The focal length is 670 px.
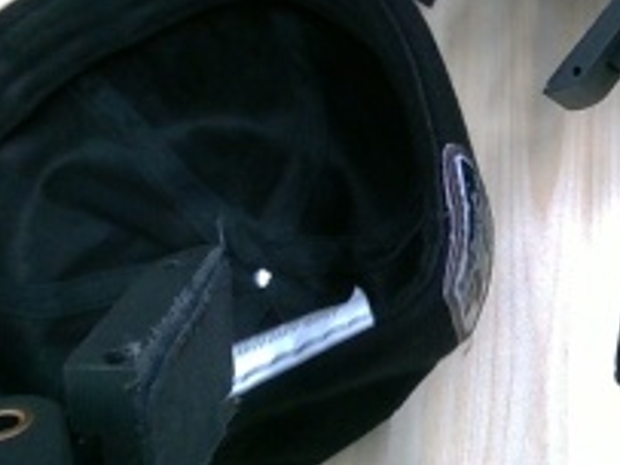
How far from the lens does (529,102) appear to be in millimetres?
259

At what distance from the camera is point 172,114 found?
25.3 centimetres

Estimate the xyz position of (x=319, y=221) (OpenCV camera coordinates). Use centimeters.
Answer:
(0.4, -0.4, 24.1)

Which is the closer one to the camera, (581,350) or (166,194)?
(581,350)

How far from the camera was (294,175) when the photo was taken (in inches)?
9.67

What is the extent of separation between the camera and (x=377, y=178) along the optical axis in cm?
23.0

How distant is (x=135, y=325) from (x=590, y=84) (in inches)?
6.84

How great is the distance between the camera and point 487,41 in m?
0.276

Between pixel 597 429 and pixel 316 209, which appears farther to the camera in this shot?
pixel 316 209

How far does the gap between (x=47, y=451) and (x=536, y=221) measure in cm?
20.5

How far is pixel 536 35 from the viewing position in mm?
273

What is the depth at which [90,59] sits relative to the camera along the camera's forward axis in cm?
24.7

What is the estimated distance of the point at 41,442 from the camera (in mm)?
66

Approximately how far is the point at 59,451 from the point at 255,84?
19.7 centimetres

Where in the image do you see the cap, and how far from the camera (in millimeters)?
(181,142), 253 millimeters

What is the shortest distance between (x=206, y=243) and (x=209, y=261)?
0.150 metres

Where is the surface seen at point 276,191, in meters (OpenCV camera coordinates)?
(-0.012, -0.015, 0.247)

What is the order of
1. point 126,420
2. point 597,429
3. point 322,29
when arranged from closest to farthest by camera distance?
point 126,420 → point 597,429 → point 322,29
